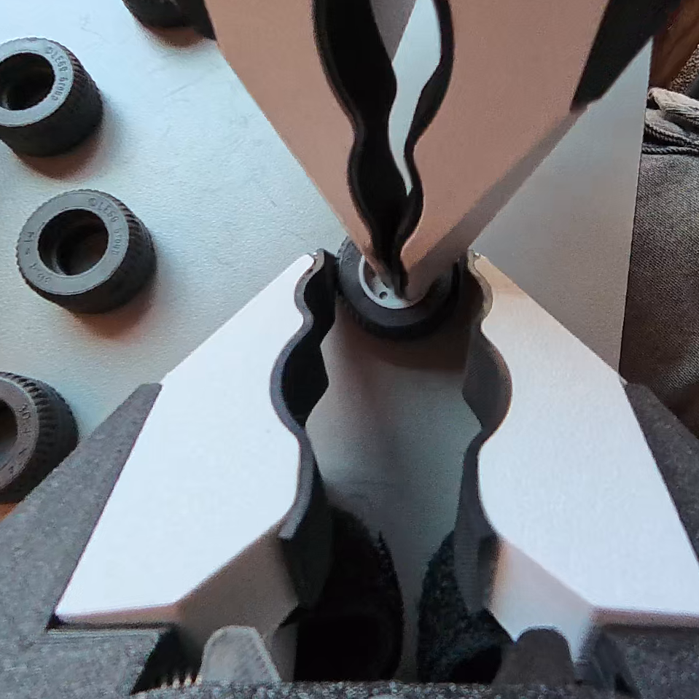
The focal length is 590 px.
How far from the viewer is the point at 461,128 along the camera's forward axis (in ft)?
0.291

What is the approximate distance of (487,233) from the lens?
15.3cm

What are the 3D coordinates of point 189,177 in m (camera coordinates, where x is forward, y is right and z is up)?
(0.164, -0.043, 0.048)

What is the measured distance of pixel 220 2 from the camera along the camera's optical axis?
0.284ft

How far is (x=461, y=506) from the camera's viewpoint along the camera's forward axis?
0.080 meters

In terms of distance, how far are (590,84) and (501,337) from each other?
44 mm

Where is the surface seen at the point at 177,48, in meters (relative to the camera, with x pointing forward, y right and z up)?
(0.173, -0.049, 0.089)

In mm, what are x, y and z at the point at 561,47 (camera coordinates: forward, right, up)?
(74, 28, 40)

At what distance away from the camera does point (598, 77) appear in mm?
76

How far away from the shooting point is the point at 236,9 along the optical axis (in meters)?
0.087

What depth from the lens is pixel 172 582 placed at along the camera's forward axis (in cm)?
6.8

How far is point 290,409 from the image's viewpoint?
9.7cm

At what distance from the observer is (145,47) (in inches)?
6.86
